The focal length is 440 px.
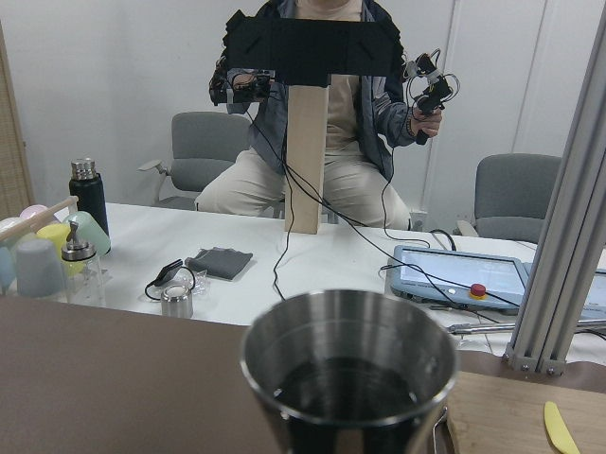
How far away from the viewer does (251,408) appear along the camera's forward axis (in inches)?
19.91

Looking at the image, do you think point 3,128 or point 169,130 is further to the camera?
point 169,130

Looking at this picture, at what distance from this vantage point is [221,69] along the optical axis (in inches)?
51.20

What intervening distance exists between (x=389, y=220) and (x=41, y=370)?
101.1cm

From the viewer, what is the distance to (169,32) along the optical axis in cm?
228.6

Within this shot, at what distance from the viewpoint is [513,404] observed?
50.4 centimetres

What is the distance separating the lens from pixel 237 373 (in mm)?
557

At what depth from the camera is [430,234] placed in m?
1.257

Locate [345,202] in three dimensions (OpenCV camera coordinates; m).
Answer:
(0.140, -0.090, 1.481)

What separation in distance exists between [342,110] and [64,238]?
3.333 feet

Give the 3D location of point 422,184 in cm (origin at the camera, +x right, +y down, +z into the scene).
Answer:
(67.1, -25.1, 247.9)

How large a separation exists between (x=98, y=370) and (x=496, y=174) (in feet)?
5.159

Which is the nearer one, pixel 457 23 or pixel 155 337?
pixel 155 337

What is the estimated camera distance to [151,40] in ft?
7.581

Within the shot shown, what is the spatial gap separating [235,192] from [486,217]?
1.013 metres

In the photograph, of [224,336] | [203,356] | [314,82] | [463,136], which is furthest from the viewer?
[463,136]

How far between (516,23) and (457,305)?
71.86 inches

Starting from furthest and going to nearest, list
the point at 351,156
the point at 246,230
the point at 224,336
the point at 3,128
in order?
the point at 3,128 → the point at 351,156 → the point at 246,230 → the point at 224,336

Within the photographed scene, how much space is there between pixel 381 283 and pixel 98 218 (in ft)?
2.178

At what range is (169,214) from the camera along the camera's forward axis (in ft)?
4.347

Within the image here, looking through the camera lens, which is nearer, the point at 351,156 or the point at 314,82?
the point at 314,82

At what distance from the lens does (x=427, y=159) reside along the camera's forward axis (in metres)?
2.420

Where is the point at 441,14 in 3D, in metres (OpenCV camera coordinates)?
(0.676, -1.052, 2.149)
